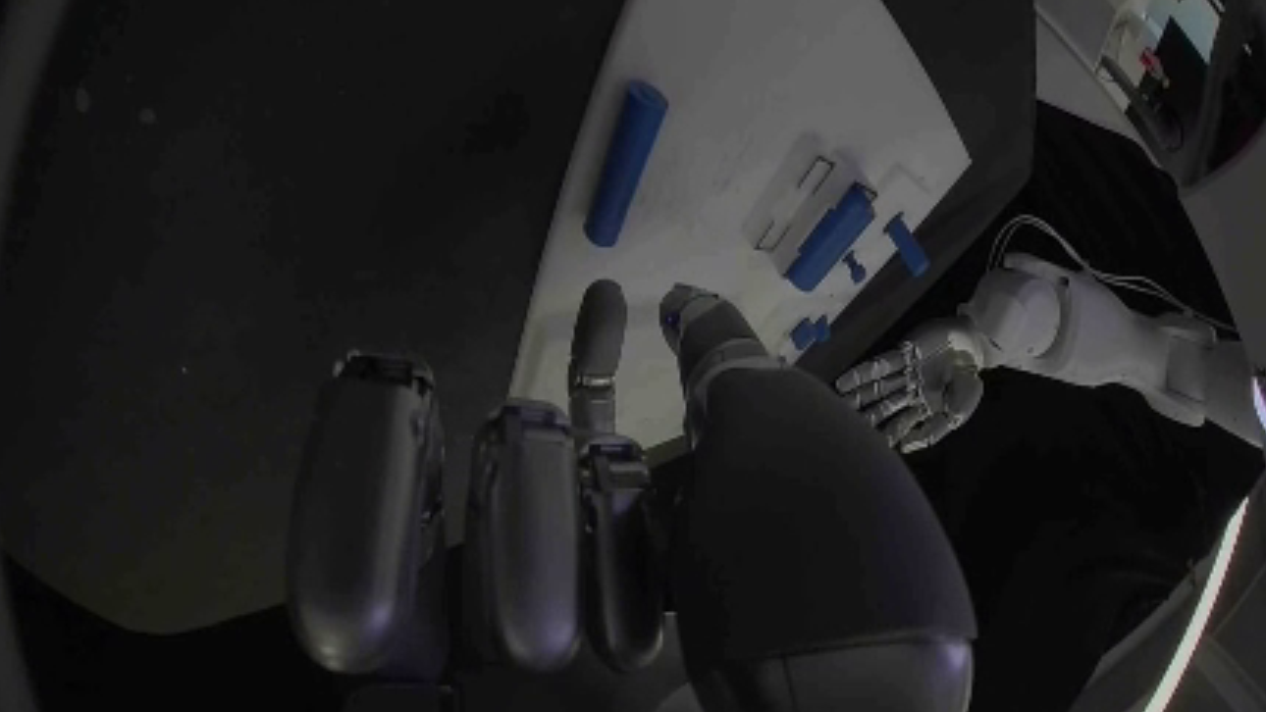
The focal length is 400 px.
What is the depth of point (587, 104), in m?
0.116
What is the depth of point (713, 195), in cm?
17.4
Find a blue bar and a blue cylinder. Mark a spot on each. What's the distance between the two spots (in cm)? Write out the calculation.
Blue bar: pixel (628, 163), depth ≈ 12.1 cm
Blue cylinder: pixel (831, 239), depth ≈ 20.7 cm
Difference across the image ≈ 10.9 cm
Depth difference = 20.7 - 12.1 = 8.6 cm
Straight-line distance = sqrt(difference across the image^2 + depth difference^2) = sqrt(10.9^2 + 8.6^2) = 13.9 cm
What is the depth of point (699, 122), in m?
0.137
